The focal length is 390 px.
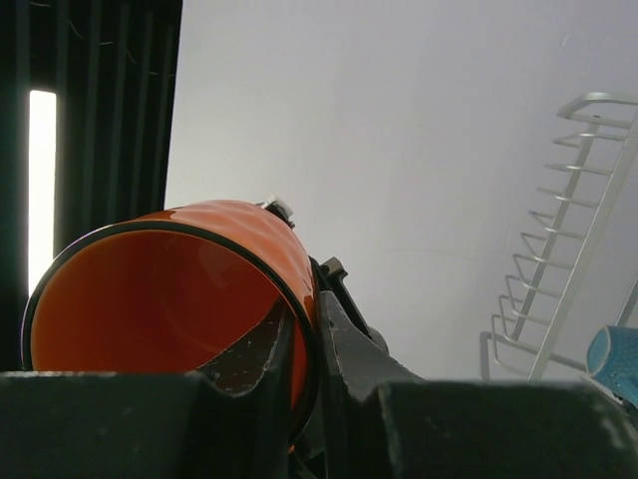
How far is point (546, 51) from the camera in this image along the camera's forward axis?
0.547m

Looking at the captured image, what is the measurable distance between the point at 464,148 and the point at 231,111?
437 mm

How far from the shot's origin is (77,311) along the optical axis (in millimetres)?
135

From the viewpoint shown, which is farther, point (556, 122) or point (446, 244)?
point (446, 244)

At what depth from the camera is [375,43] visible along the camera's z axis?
633 mm

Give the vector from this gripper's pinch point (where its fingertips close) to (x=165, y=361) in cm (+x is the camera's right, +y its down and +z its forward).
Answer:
(-5.9, 2.9, 1.2)

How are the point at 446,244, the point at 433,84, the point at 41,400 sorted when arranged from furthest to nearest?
the point at 446,244 → the point at 433,84 → the point at 41,400

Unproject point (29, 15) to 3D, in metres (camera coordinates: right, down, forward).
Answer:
(-1.128, -0.885, 1.509)

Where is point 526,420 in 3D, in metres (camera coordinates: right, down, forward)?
(0.017, 0.015, 0.032)

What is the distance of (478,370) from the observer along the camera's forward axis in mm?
672

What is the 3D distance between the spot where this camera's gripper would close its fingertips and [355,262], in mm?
577

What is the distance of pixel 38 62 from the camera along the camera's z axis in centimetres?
158.6

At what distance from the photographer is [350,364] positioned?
0.079 meters

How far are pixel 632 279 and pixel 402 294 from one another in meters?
0.338

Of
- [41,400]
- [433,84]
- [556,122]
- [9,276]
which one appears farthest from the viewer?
[9,276]

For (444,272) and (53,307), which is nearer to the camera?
(53,307)

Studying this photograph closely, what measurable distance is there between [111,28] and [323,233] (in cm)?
177.0

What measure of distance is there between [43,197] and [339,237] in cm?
162.2

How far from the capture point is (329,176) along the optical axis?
2.323 feet

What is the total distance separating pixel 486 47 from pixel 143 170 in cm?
209.1

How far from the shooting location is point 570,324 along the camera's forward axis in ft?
1.975

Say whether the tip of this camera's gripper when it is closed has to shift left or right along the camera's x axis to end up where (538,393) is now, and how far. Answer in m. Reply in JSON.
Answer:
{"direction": "right", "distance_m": 0.023}

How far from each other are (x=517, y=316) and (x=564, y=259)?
0.114 metres

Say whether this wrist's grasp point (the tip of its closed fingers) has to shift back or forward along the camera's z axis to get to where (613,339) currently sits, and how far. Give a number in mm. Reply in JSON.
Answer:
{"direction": "forward", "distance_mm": 222}

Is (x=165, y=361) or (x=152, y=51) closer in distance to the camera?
(x=165, y=361)

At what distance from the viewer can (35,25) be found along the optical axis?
1.551 metres

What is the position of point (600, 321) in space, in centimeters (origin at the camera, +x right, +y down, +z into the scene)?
(42.8, 12.0, 58.6)
